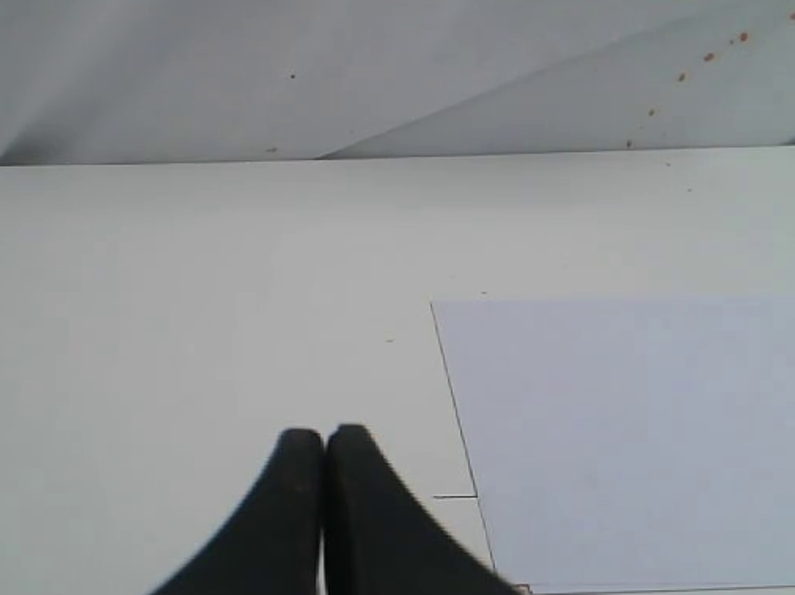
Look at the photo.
Q1. Could you tell me how far to the left or right the paper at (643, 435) is from the fingers?
A. left by 16.2 cm
B. right by 16.2 cm
A1. B.

Q2. How far ahead of the fingertips, along the gripper's axis, is the paper?
A. 48.4 cm
B. 24.3 cm
A2. B.

